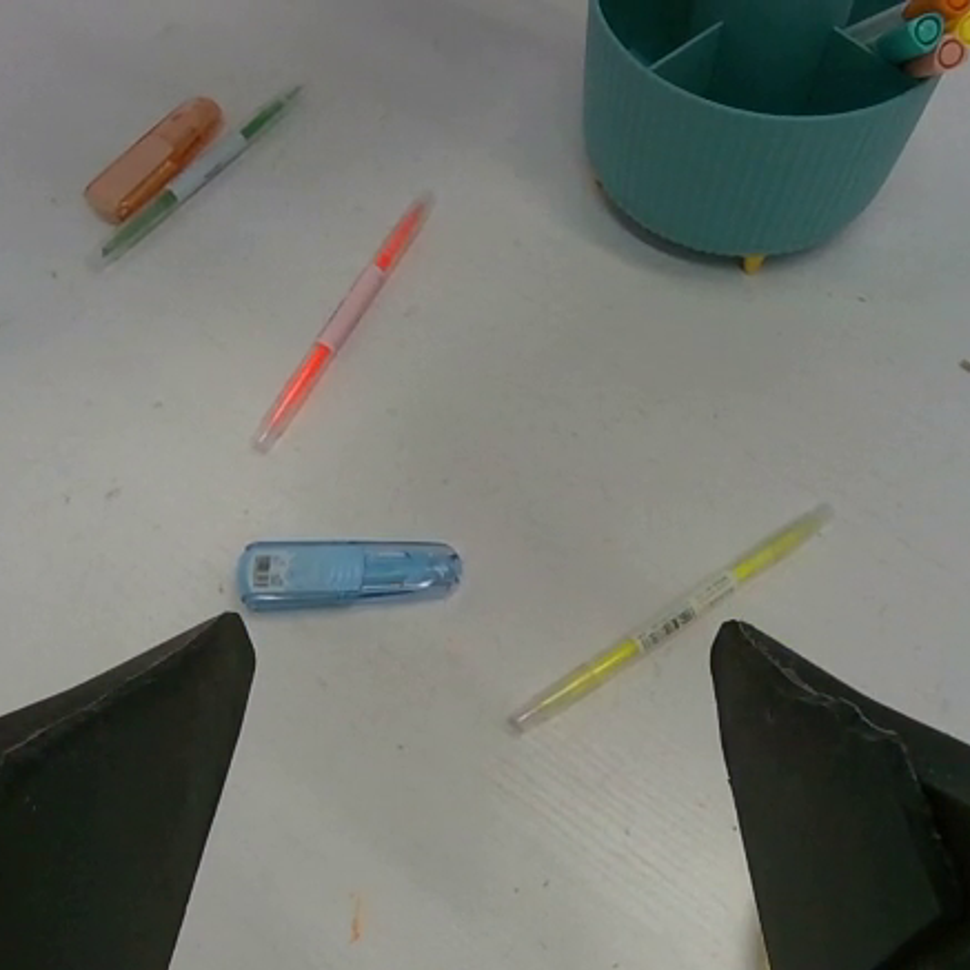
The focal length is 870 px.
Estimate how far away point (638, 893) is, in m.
0.30
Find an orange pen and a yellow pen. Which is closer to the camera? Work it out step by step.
Orange pen: pixel (360, 298), depth ≈ 39.4 cm
Yellow pen: pixel (789, 538), depth ≈ 35.1 cm
Depths: 35.1 < 39.4
Answer: yellow pen
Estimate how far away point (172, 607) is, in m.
0.34
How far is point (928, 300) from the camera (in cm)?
40.2
